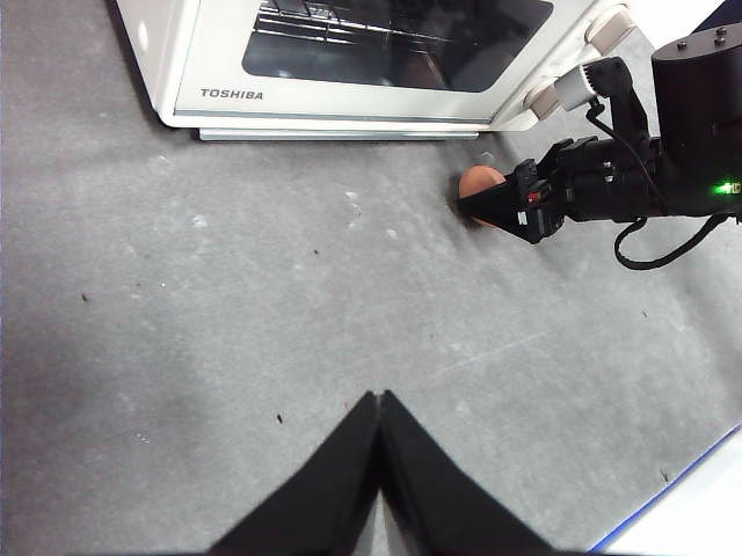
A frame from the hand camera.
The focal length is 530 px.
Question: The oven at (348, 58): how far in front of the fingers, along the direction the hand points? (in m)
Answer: Around 0.276 m to go.

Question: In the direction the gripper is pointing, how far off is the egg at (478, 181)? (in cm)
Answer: Roughly 35.2 cm ahead of the tips.

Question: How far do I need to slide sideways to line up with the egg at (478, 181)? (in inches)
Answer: Estimate: 3.3 in to the right.

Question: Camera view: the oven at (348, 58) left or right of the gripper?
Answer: For the oven at (348, 58), it's left.

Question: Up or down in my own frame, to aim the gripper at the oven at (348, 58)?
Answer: You'd move up.

